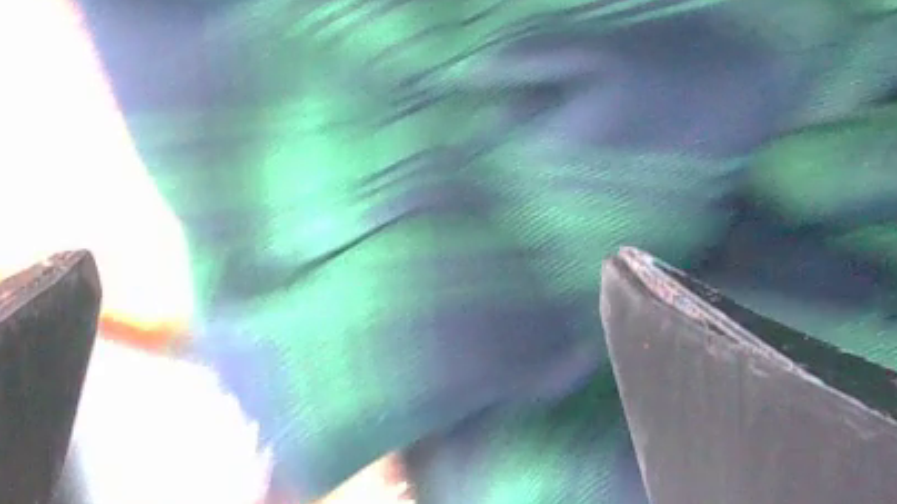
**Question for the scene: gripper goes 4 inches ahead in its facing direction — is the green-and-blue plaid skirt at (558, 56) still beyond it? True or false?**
False

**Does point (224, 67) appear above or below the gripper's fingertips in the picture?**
Above

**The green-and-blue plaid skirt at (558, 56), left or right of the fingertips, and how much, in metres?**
Right: 0.044 metres

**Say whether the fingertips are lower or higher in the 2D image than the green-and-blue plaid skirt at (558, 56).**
Lower

